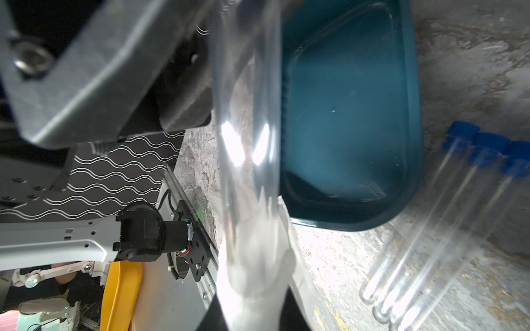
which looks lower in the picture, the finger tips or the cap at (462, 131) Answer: In the picture, the finger tips appear lower than the cap at (462, 131).
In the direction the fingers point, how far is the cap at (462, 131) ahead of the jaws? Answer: The cap at (462, 131) is 7.0 cm ahead.
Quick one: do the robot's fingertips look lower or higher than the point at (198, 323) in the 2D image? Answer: In the 2D image, the robot's fingertips appear higher than the point at (198, 323).
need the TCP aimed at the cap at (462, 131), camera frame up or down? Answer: It has to go up to point at the cap at (462, 131).
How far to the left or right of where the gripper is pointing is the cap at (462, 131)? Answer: Around 15.1 cm to the right.
